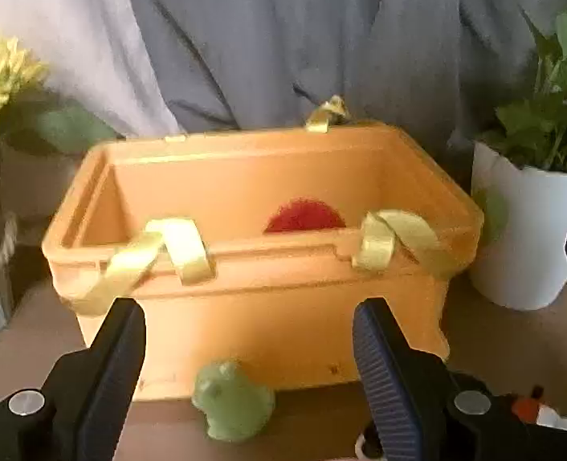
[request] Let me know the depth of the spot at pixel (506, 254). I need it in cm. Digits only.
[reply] 41.4
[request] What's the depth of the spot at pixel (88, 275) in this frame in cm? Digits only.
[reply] 28.2
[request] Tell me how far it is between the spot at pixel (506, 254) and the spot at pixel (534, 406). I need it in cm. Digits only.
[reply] 17.7
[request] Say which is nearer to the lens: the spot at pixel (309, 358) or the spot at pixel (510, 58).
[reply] spot at pixel (309, 358)
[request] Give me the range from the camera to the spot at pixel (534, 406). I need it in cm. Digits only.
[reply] 26.7
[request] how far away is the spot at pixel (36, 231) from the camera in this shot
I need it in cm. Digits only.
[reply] 52.6
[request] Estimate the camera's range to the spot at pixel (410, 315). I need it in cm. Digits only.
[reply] 35.4
